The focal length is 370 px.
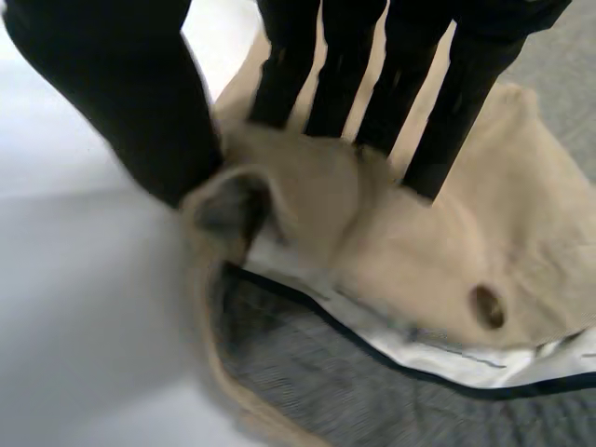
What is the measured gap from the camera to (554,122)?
628mm

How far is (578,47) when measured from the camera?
0.59 m

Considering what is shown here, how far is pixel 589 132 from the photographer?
0.60 meters

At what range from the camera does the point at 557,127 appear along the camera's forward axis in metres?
0.62

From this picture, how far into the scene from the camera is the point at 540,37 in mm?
624

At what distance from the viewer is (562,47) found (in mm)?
605

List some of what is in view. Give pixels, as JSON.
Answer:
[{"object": "button", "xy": [487, 305]}]
